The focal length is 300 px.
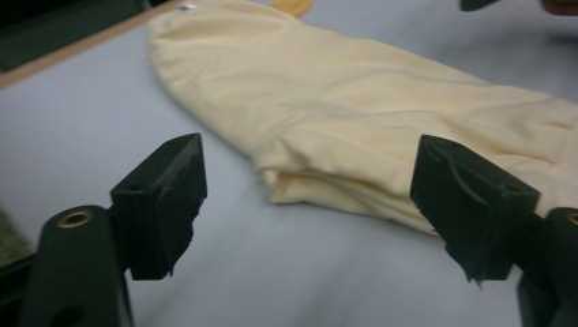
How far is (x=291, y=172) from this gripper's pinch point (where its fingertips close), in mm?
65

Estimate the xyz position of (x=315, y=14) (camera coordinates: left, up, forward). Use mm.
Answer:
(-33, 188, 371)

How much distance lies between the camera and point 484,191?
7.2 cm

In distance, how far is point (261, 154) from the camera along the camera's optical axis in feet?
0.578

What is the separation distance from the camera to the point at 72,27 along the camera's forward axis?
1.449 metres

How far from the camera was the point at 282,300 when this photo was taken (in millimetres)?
146

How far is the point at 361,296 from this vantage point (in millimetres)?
144

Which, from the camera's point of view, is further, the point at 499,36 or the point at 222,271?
the point at 499,36

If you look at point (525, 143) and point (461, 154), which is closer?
point (461, 154)

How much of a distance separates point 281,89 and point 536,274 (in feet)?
0.615

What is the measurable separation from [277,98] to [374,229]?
109 millimetres

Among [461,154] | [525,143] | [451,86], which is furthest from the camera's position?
[451,86]

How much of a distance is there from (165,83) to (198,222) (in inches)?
5.66

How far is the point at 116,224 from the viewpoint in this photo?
7.0 cm

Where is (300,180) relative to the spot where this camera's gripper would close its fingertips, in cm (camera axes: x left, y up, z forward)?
(-0.2, -1.5, 6.7)

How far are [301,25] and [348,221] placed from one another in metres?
0.215

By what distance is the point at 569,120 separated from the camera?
155mm

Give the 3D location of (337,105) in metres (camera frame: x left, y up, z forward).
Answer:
(-0.034, 0.041, 0.209)

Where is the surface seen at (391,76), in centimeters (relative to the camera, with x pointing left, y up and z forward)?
(-7.8, 6.5, 22.2)

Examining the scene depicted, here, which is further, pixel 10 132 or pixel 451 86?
pixel 10 132

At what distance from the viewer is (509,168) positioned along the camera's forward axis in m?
0.145

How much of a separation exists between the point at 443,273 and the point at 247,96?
165 millimetres

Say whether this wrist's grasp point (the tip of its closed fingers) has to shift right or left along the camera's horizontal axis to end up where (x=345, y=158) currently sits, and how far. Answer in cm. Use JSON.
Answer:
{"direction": "right", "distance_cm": 2.5}

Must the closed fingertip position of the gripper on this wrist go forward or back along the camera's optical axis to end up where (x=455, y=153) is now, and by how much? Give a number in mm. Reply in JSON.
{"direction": "back", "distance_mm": 22}

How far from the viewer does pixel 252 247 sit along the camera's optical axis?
0.166m

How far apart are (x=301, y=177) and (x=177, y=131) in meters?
0.123

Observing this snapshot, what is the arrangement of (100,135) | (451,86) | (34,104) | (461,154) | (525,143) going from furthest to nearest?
(34,104) → (100,135) → (451,86) → (525,143) → (461,154)
